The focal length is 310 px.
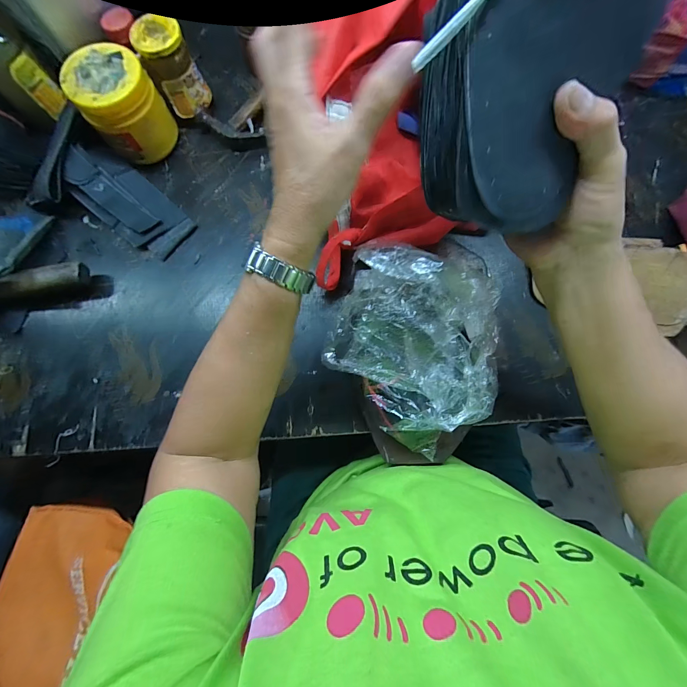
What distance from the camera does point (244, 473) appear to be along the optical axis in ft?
0.88

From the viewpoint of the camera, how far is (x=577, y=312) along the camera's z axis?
24.5cm

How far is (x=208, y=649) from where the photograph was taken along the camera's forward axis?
0.16 meters

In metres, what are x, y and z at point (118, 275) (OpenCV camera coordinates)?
(-0.302, -0.091, 0.418)

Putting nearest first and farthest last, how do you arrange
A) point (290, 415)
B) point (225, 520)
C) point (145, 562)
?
point (145, 562)
point (225, 520)
point (290, 415)

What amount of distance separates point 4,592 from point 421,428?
643mm

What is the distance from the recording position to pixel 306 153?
19.6cm

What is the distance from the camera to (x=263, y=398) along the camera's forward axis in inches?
10.65

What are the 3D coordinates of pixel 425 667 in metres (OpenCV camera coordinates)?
(0.042, 0.165, 0.158)

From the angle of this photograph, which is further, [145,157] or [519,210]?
[145,157]

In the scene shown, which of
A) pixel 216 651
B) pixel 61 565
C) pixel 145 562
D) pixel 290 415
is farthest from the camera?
pixel 61 565

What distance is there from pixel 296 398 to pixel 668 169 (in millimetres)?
592

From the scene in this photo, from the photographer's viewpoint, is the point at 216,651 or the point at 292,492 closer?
the point at 216,651

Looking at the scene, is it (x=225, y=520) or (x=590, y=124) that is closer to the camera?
(x=590, y=124)

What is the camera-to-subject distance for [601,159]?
18.8cm

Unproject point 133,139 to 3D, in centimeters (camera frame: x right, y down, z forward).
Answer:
(-27.0, -26.3, 40.0)

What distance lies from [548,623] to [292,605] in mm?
138

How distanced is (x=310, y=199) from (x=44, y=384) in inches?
16.98

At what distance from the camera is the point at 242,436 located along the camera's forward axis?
0.27m

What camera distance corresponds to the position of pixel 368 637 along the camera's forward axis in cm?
16.3

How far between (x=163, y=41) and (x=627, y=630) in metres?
0.64

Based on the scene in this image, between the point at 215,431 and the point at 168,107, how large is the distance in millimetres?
462

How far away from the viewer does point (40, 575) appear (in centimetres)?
46.4
